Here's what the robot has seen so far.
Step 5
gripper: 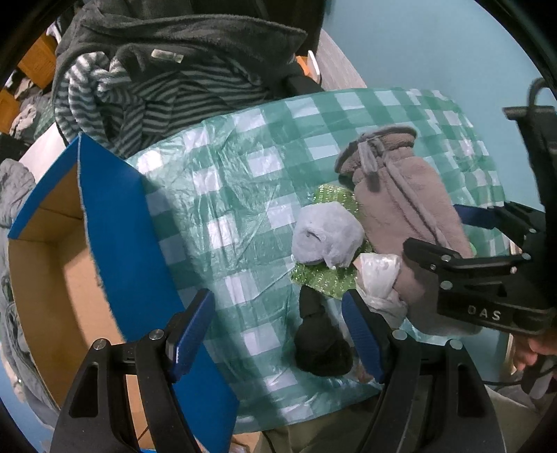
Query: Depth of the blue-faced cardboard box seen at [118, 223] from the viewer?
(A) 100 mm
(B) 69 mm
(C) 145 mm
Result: (C) 145 mm
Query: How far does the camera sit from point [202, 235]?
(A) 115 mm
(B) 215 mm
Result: (B) 215 mm
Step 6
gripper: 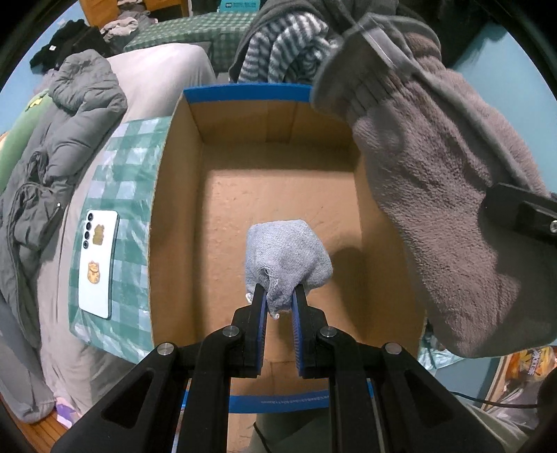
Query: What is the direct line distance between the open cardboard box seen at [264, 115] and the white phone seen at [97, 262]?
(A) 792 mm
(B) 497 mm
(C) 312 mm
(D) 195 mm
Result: (C) 312 mm
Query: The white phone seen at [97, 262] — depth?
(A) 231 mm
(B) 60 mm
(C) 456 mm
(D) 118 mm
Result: (A) 231 mm
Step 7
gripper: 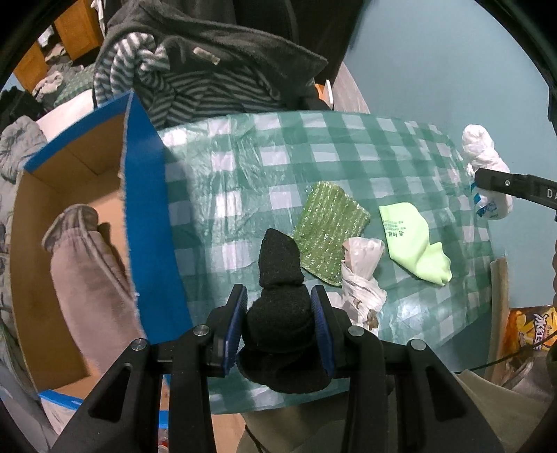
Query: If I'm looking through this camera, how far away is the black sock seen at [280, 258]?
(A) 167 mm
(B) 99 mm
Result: (B) 99 mm
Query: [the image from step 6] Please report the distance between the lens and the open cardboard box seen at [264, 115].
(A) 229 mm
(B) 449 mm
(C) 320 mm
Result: (A) 229 mm
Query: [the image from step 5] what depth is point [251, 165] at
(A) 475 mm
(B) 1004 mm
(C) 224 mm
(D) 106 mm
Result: (C) 224 mm
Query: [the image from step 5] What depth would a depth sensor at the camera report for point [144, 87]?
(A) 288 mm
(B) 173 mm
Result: (A) 288 mm
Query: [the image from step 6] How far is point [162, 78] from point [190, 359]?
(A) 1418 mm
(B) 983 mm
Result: (B) 983 mm
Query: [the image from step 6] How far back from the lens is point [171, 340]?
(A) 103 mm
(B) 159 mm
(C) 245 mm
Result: (B) 159 mm
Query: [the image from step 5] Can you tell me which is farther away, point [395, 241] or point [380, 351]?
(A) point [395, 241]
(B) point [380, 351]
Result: (A) point [395, 241]
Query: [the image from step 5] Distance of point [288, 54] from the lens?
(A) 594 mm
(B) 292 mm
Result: (B) 292 mm
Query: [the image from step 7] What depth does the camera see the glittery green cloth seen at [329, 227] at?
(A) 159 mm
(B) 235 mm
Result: (B) 235 mm
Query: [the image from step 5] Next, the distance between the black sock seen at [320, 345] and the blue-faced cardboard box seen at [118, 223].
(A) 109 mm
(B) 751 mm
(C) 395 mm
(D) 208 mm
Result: (D) 208 mm
